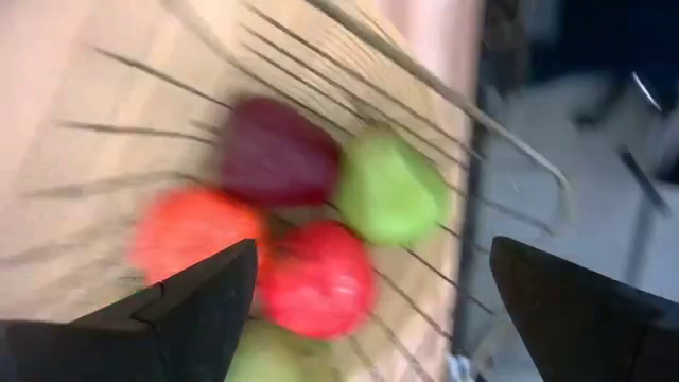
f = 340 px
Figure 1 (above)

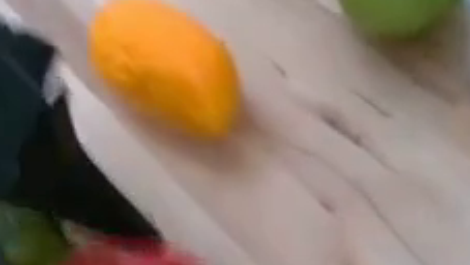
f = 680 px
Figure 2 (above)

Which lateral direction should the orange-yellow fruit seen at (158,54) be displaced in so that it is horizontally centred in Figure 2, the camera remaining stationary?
Right.
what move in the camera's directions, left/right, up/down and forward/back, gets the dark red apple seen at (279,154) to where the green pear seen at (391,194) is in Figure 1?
67 mm right, then 23 mm down, then 7 mm forward.
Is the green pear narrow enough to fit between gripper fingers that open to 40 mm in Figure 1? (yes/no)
No.
